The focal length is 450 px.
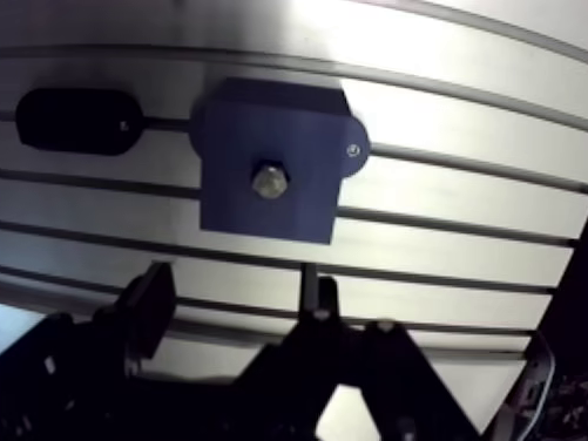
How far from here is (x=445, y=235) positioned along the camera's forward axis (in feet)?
1.065

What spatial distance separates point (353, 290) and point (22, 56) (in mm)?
314

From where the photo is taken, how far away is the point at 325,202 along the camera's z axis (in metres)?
0.237

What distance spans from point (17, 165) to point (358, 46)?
0.897 ft

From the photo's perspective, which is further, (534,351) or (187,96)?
(534,351)

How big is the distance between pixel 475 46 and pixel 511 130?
65 millimetres

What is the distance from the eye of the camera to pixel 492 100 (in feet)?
0.920

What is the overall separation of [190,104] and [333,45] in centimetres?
10.0

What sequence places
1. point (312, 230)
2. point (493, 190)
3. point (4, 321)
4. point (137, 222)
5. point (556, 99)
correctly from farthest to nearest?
1. point (4, 321)
2. point (137, 222)
3. point (493, 190)
4. point (556, 99)
5. point (312, 230)

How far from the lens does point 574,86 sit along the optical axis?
26.3cm

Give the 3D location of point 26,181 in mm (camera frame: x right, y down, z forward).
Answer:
(-217, -33, 317)

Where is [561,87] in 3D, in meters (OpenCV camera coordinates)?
(0.186, -0.095, 0.264)

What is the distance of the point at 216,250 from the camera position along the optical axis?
34.5 centimetres

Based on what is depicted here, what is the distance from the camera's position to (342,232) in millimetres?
327

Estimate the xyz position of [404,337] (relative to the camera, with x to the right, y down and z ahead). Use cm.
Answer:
(3.0, 3.2, 11.8)

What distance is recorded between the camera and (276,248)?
13.21 inches

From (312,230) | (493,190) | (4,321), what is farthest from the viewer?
(4,321)

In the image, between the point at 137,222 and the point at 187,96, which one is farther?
the point at 137,222

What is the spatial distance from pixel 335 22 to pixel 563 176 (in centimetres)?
20.2

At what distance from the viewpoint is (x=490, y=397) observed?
1.299 feet

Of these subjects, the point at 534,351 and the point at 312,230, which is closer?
the point at 312,230

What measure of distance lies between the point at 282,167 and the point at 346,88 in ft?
0.278

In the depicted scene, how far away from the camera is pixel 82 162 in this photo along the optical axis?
0.307 m
